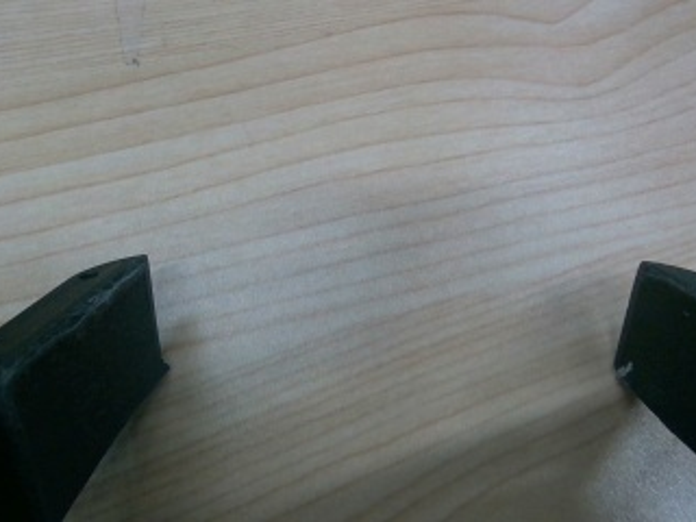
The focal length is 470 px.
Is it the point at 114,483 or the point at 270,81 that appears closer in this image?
the point at 114,483

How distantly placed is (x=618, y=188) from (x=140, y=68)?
0.477ft

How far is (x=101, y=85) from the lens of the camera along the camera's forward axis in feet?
0.46

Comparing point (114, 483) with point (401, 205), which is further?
point (401, 205)

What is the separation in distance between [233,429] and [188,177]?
68 millimetres

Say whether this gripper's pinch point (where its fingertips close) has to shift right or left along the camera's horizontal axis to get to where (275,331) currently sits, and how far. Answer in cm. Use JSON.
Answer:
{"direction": "left", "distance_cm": 2.7}

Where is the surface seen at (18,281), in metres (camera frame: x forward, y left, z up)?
(0.117, 0.083, -0.005)

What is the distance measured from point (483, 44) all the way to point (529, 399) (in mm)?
109

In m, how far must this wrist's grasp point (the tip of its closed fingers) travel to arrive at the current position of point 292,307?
0.02

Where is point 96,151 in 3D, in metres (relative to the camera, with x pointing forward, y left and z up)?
(0.131, 0.070, 0.031)

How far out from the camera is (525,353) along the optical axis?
0.387 ft

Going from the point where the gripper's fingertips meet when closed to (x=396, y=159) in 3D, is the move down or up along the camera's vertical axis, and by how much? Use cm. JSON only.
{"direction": "up", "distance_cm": 3.6}

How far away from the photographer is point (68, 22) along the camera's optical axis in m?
0.15

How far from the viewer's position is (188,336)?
115mm

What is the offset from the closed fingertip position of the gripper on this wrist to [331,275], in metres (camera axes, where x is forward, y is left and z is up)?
(0.009, 0.013, 0.004)

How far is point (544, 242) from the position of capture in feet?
0.42

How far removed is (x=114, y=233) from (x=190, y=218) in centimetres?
2.0

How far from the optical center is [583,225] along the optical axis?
130 millimetres

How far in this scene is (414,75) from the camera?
14.5 cm

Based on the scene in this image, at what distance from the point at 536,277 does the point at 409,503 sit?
0.211ft

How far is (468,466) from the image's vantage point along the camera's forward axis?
0.358ft

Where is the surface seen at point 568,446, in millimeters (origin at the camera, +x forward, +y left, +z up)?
(112, -52, -44)

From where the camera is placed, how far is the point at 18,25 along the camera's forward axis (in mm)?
146

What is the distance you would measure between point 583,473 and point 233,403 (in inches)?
3.30

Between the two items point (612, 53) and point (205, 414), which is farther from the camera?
point (612, 53)
